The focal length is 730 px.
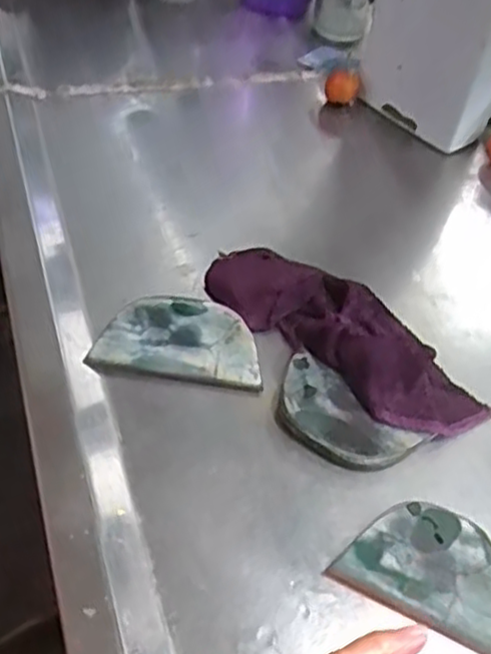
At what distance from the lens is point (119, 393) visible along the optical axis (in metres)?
0.400

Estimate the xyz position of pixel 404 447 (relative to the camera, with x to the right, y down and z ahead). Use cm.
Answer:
(8.6, 6.6, 39.0)

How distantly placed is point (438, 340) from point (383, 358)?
57mm

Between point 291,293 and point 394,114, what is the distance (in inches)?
9.89

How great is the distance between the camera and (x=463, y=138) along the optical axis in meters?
0.606

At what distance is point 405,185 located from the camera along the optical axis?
0.591m

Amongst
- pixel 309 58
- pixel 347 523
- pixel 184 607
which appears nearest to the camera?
pixel 184 607

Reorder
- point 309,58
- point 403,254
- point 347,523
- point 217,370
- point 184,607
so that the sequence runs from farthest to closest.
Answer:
point 309,58, point 403,254, point 217,370, point 347,523, point 184,607

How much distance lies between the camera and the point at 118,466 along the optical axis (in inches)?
14.23

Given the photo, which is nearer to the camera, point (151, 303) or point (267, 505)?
point (267, 505)

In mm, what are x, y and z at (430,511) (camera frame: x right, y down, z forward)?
(92, 92, 356)

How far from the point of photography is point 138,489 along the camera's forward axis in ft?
1.174

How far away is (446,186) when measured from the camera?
23.43 inches

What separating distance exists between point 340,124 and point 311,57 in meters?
0.079

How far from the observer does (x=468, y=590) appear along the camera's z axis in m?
0.331

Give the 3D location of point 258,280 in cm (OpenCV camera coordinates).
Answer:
(0.8, -2.7, 46.3)

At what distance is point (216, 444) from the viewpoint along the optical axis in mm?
386

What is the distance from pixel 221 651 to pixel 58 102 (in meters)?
0.457

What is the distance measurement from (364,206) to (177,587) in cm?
34.2

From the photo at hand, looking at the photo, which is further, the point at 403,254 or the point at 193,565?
the point at 403,254

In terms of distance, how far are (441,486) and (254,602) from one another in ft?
0.403

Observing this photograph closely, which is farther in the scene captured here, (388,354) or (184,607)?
(388,354)

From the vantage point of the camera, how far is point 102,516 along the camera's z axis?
1.108 feet
